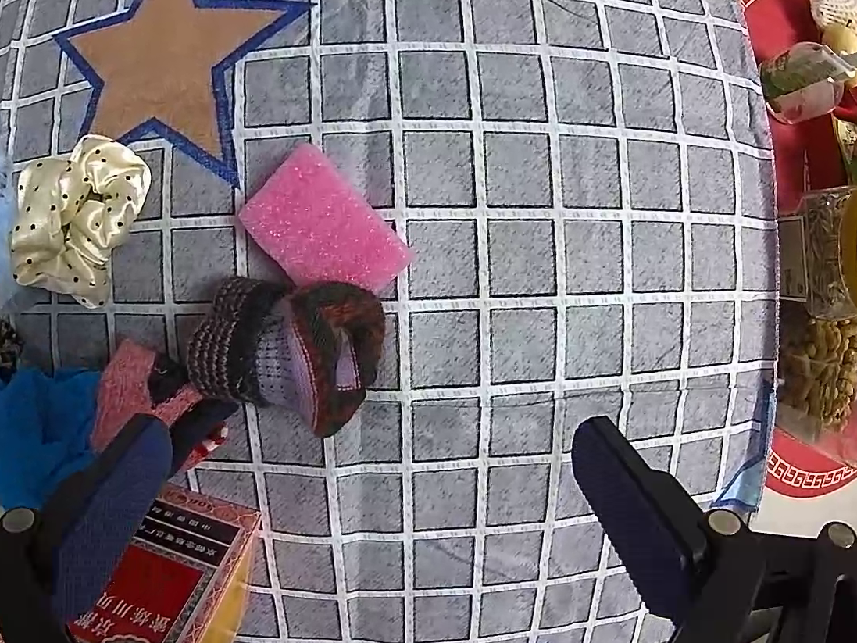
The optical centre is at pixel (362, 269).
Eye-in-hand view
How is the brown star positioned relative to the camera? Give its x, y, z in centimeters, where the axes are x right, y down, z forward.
(-11.0, -12.0, 22.5)
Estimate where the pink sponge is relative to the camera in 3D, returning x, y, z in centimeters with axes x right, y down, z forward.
(-1.8, -2.2, 20.7)
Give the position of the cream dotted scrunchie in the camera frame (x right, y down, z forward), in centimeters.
(-13.7, -2.8, 19.6)
